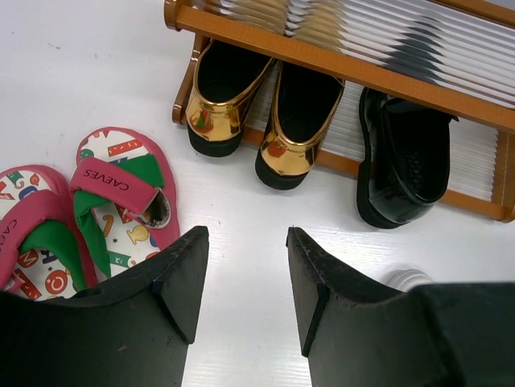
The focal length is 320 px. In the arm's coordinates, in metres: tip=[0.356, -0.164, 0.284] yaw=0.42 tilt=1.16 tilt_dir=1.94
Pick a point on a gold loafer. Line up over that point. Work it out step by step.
Gold loafer: pixel (229, 72)
Going straight down, the gripper lands at: (230, 265)
Gap right in the picture ≈ -0.008 m
Gap up in the picture ≈ 0.206 m
Picture right, in the arm's axes = (cos(yaw), sin(yaw)) = (cos(0.42), sin(0.42)) = (0.913, 0.408)
Picture up, in the arm's axes = (-sin(yaw), cos(yaw)) = (-0.408, 0.913)
Move = gap right · picture right + gap up · picture up = -0.008 · (0.913, 0.408) + 0.206 · (-0.408, 0.913) = (-0.091, 0.185) m
Goal = tip + move = (0.356, -0.164) + (-0.091, 0.185) = (0.265, 0.021) m
Length of the move = √((-0.091)² + 0.185²) = 0.206 m
Lined up before the move (within 0.02 m)? 0.206 ≥ 0.02, so no
